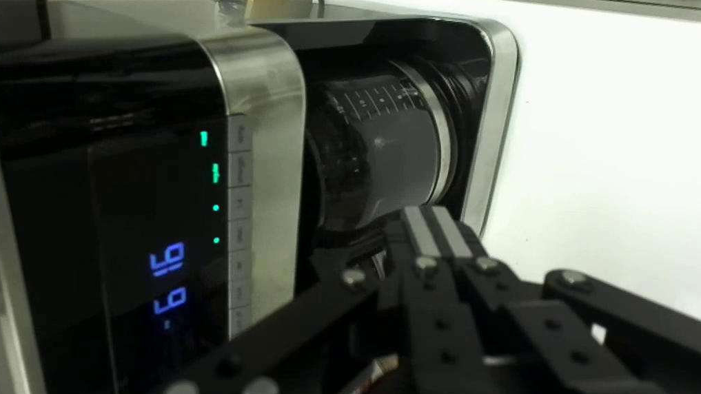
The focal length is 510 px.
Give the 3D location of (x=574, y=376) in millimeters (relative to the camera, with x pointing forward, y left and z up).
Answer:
(87, -37, -30)

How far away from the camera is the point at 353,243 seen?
35.0 cm

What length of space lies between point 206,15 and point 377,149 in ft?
0.433

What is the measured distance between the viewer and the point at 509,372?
0.097m

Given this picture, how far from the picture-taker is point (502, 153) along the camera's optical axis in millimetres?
429

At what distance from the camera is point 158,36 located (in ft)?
0.671

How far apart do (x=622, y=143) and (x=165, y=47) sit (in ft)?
1.080

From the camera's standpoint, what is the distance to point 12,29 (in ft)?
0.622

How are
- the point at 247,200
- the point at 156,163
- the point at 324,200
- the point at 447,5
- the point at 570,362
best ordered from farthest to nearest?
1. the point at 447,5
2. the point at 324,200
3. the point at 247,200
4. the point at 156,163
5. the point at 570,362

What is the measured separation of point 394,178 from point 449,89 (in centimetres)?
9.2

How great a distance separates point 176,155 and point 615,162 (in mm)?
327

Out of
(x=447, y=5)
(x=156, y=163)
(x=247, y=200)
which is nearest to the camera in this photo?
(x=156, y=163)

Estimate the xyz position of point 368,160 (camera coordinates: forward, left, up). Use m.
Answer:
(0.328, -0.011, 0.024)

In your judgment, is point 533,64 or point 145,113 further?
point 533,64

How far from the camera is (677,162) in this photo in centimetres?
36.1

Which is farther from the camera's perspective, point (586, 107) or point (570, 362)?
point (586, 107)

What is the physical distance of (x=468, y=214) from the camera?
16.43 inches

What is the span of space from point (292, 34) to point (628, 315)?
0.232 metres

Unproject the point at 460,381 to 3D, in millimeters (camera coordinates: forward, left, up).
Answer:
(82, -18, -30)

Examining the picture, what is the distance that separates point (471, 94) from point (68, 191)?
29.6cm

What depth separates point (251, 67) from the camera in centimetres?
21.8

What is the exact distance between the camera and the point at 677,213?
1.214 ft

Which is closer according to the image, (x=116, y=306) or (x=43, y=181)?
(x=43, y=181)
